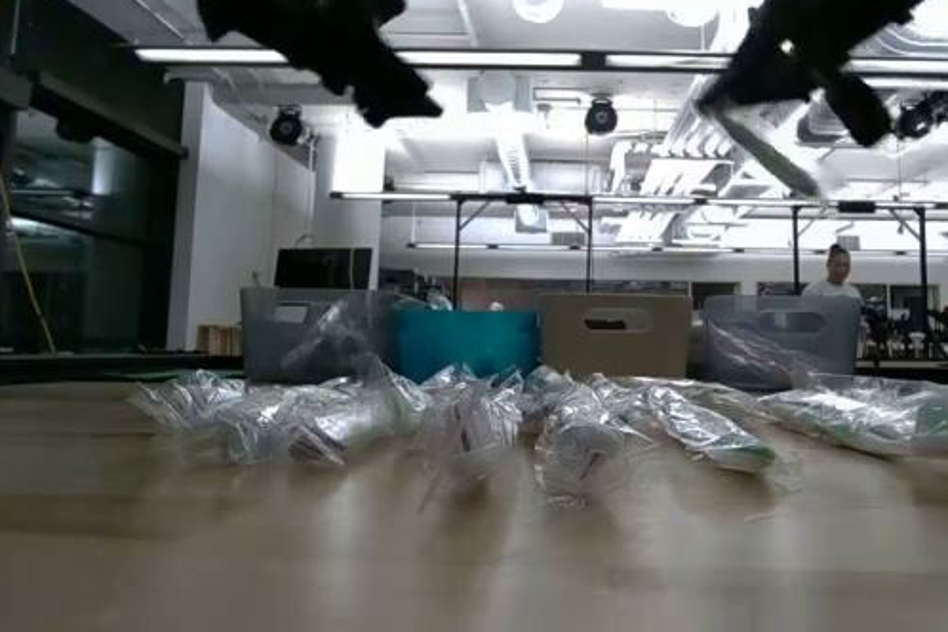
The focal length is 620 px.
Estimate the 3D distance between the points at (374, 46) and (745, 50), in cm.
29.2
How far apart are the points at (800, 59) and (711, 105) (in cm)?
6.9
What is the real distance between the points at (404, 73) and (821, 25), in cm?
31.3
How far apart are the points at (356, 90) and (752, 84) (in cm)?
35.0
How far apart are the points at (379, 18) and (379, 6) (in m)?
0.01
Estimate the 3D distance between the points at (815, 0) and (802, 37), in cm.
2.6
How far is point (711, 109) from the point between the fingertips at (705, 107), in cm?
0.9
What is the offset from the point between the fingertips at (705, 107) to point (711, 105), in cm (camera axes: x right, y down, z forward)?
0.2, 0.1, -1.0
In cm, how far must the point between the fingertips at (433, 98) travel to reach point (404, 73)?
3.5
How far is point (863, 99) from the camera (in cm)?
44.0
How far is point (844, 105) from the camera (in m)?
0.47
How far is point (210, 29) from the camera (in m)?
0.54
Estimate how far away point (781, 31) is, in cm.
42.3
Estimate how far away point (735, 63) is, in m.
0.46
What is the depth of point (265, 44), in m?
0.54
